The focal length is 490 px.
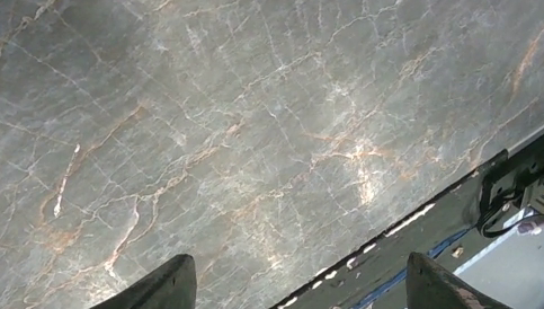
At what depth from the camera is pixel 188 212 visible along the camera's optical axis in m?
0.236

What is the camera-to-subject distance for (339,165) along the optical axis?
27.6 centimetres

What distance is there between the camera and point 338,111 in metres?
0.254

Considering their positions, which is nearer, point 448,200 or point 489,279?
point 448,200

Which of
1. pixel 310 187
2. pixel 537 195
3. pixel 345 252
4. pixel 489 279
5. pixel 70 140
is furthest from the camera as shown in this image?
pixel 489 279

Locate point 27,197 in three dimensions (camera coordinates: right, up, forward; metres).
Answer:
(-0.093, -0.017, 0.191)

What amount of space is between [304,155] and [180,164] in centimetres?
6.9

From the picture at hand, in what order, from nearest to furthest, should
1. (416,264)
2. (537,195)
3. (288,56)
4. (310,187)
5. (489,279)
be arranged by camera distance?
(416,264)
(288,56)
(310,187)
(537,195)
(489,279)

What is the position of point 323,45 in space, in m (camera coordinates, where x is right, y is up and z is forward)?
(0.024, 0.049, 0.228)

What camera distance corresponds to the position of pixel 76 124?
0.614ft

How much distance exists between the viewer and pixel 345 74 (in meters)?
0.244

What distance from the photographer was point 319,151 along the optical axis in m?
0.263

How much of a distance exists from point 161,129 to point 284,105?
0.195ft

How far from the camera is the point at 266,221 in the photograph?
0.268 m

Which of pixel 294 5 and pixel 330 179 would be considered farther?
pixel 330 179

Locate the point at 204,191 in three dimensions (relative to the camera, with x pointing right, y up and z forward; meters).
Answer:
(-0.032, -0.018, 0.235)

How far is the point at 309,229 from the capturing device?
292 millimetres

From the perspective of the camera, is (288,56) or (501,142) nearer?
(288,56)

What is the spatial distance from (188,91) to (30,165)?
65 millimetres

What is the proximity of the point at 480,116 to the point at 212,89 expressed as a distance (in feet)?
0.668

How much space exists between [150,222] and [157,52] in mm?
80

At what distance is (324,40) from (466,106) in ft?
0.442

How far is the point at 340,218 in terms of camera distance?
0.996 ft
